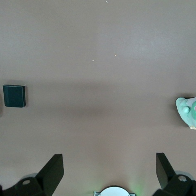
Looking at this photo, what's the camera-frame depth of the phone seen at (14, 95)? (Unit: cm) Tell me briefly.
Depth: 58.6 cm.

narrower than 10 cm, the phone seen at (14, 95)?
Yes

